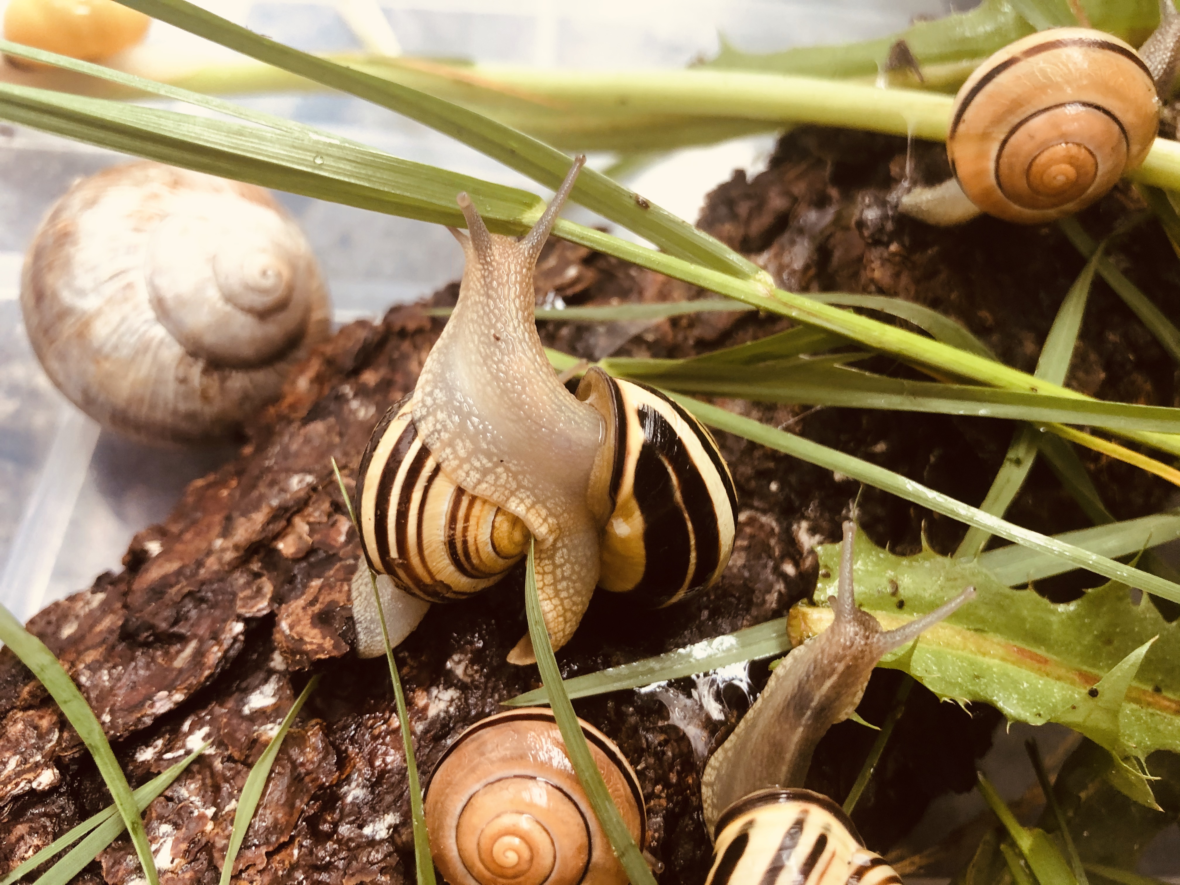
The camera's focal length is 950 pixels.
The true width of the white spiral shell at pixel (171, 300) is 4 centimeters.
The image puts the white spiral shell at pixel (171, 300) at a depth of 10 centimeters.
